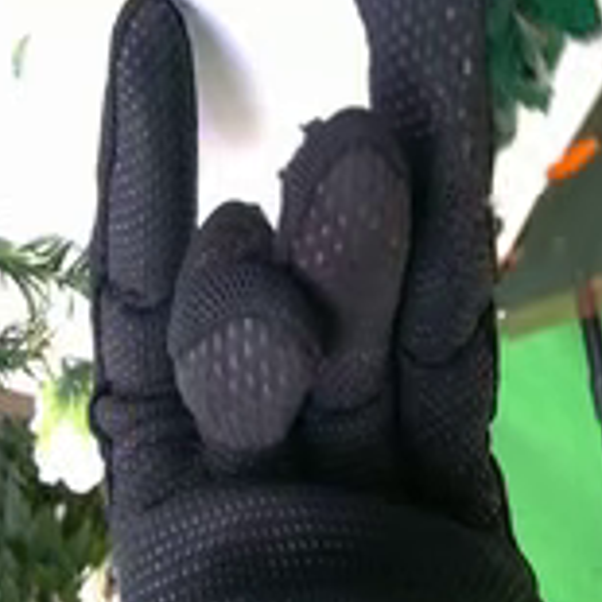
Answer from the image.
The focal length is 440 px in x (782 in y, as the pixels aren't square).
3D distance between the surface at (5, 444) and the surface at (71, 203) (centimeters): 304.7
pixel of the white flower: (67, 448)
